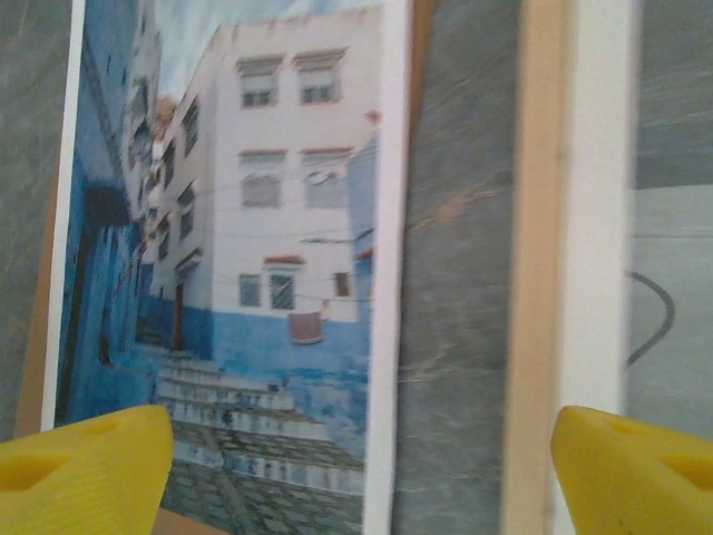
Tell me how far into the scene the cream mat located at x=601, y=166 sits, measured from the camera. 18.6 centimetres.
How far back from the lens is point x=360, y=283? 24.3 centimetres.
Can you tell how far point x=287, y=322 is from the camera? 26.1 centimetres.
Under 20 centimetres from the camera, point x=12, y=402? No.
What's the z-distance of point x=214, y=88 from the camera? 29.6 centimetres.
What's the depth of point x=511, y=453 in this frame? 18.7 centimetres.
